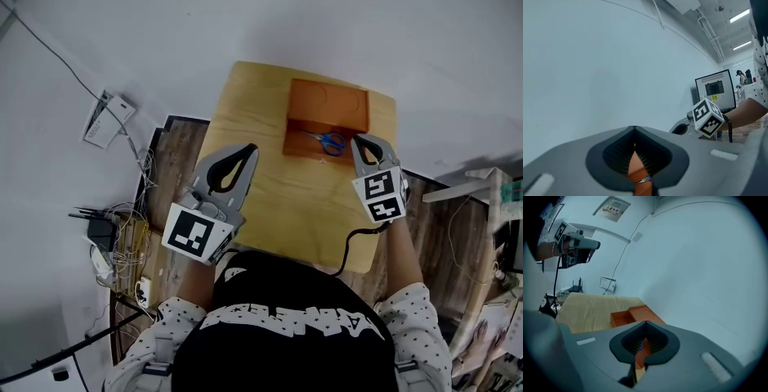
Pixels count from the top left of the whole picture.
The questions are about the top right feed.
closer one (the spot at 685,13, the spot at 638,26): spot at 638,26
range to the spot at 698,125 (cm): 22.4
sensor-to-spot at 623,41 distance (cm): 58.9
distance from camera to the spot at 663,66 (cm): 83.5
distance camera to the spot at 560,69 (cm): 31.6
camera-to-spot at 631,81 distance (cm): 58.8
